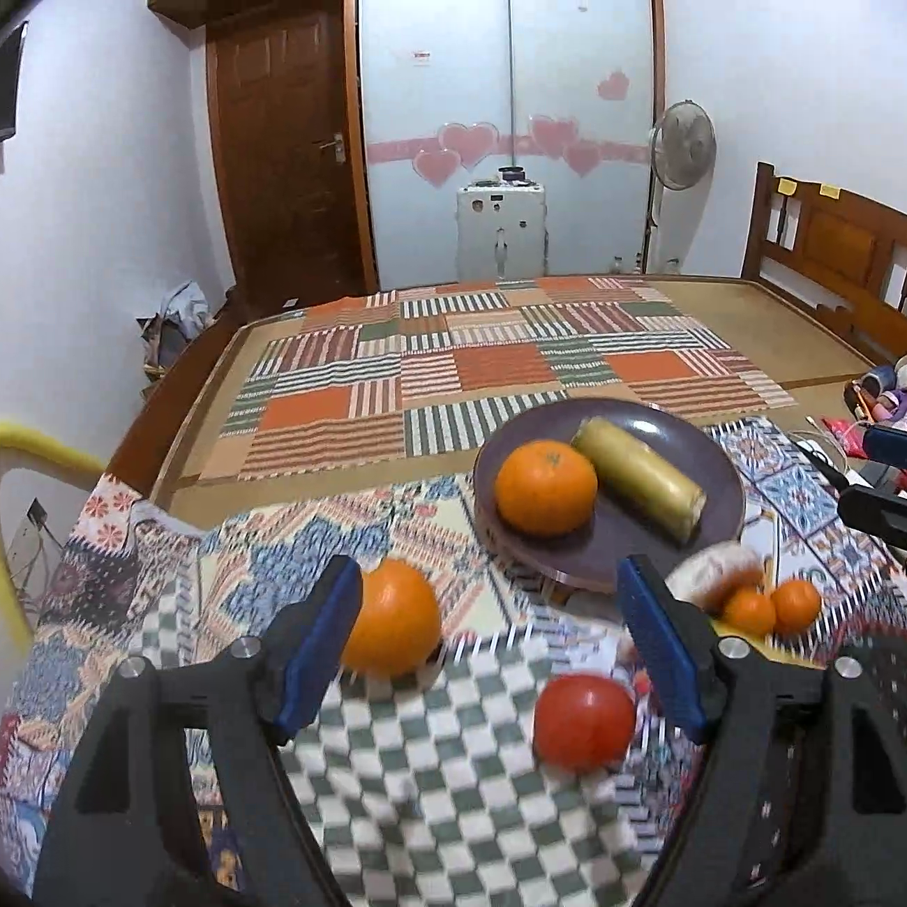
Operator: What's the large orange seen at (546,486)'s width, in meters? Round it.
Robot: Probably around 0.06 meters.
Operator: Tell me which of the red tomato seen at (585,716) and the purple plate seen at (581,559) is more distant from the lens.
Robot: My answer is the purple plate.
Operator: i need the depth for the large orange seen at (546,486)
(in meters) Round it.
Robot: Estimated at 0.25 meters.
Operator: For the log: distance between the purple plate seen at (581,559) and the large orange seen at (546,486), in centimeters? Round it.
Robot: It comes to 5 centimeters.
